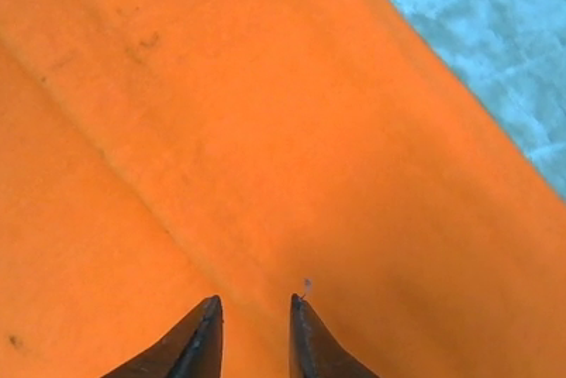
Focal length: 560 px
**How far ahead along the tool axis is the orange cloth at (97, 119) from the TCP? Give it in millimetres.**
65 mm

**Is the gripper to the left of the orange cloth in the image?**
no

